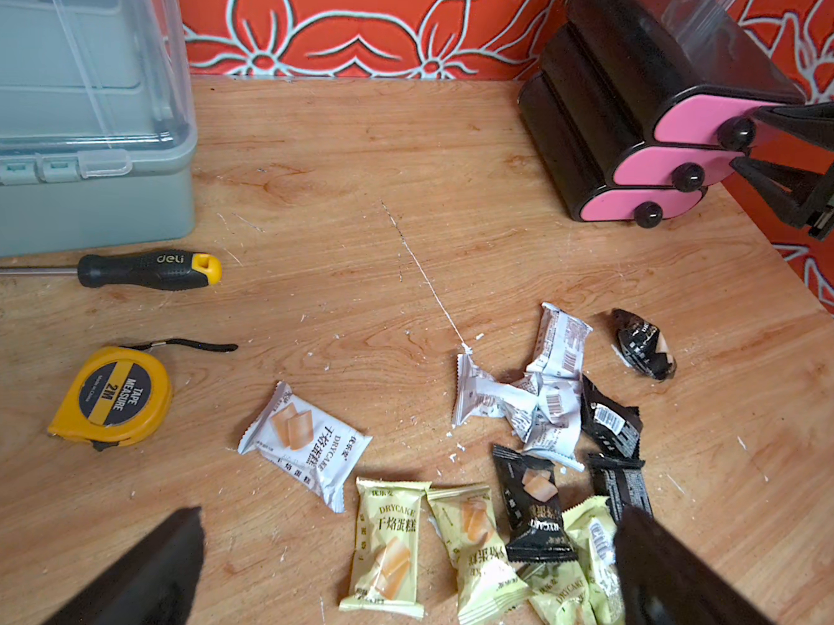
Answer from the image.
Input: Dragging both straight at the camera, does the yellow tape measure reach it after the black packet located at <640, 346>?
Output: no
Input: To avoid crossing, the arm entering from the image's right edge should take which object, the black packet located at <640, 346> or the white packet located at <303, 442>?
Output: the black packet
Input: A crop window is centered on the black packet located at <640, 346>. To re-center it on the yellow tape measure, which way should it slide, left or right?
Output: left
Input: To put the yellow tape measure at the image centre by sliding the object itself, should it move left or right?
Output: right
